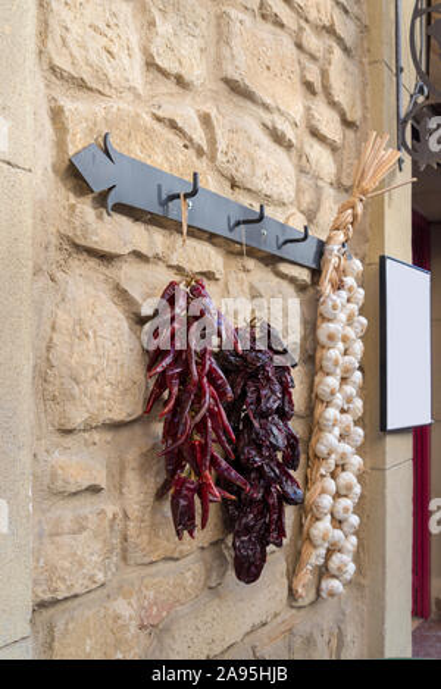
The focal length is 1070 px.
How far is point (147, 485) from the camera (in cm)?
174.7
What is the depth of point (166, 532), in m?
1.780
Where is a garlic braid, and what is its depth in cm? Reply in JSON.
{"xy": [337, 392], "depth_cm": 221.3}
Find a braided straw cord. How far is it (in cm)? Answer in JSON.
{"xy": [328, 287], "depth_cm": 221.0}
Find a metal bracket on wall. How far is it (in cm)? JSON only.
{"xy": [200, 204], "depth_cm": 182.2}
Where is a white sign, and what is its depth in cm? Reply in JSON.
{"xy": [404, 345], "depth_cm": 252.7}
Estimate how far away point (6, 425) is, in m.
1.475
